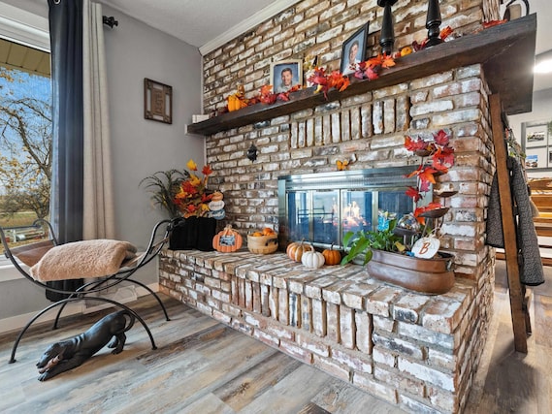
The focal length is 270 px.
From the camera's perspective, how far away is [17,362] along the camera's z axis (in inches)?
60.0

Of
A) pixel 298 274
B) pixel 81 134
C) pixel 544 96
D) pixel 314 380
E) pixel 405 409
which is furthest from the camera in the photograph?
pixel 544 96

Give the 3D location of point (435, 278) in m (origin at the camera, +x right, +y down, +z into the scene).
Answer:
(0.71, 0.32, 1.22)

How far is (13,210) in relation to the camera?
6.72 ft

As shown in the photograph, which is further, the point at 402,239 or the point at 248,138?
the point at 248,138

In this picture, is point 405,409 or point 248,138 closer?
point 405,409

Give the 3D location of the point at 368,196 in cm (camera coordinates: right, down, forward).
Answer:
(63, -7, 186)

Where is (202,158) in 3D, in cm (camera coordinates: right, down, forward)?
(-83, -55, 312)

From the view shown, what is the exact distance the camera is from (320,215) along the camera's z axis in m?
2.14

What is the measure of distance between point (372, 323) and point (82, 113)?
248 cm

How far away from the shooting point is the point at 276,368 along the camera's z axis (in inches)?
56.4

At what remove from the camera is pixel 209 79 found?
10.0 ft

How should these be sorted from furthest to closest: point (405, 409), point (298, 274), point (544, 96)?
point (544, 96)
point (298, 274)
point (405, 409)

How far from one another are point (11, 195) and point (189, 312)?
158 cm

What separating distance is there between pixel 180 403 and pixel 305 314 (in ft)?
2.28

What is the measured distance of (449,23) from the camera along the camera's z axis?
4.99 ft

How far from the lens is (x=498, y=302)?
234 cm

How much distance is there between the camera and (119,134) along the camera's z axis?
2495 mm

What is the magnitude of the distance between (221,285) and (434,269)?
1353 mm

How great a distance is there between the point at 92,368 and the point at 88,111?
182 cm

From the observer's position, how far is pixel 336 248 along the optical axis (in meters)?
2.01

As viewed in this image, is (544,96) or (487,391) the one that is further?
(544,96)

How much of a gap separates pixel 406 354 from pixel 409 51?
1548mm
